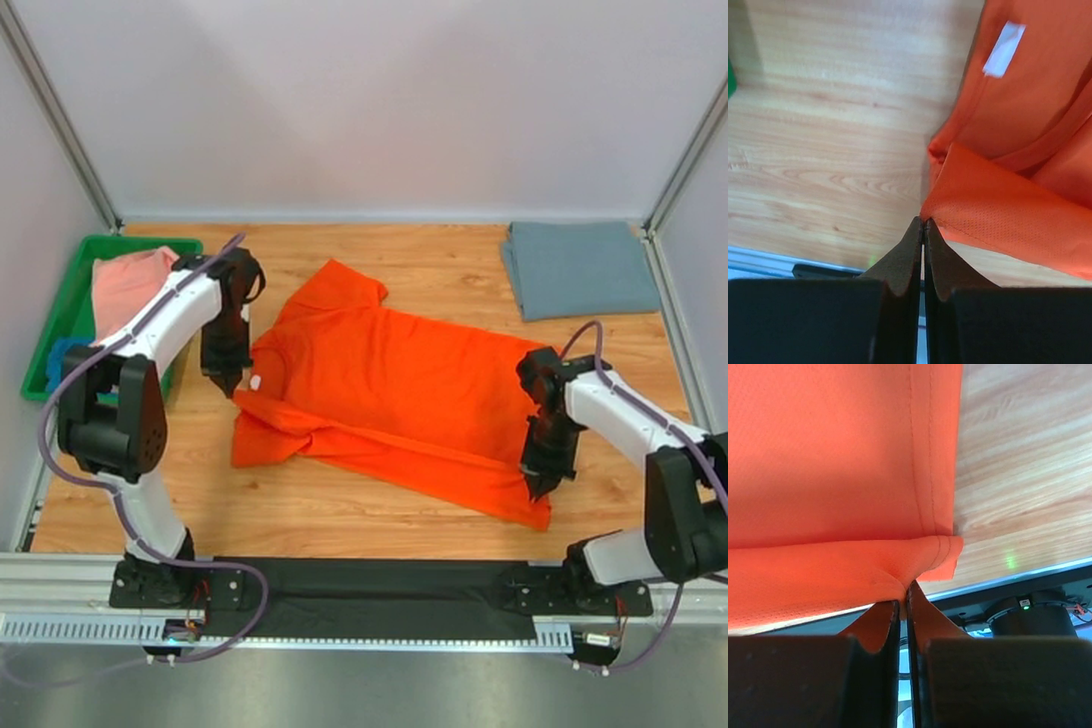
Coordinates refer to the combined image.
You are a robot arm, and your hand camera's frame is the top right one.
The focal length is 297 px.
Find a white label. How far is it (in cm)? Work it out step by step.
Location: (1004, 48)
Edges: (995, 45), (1013, 54)
Apparent size = √((1013 - 995)² + (54 - 45)²) = 20 px
Actual size ≈ 1.0 cm
Depth = focal length × actual size / apparent size = 297 × 1.0 / 20 = 14.8 cm
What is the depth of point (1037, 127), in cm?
18.6
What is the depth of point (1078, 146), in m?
0.187
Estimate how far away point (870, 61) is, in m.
0.172
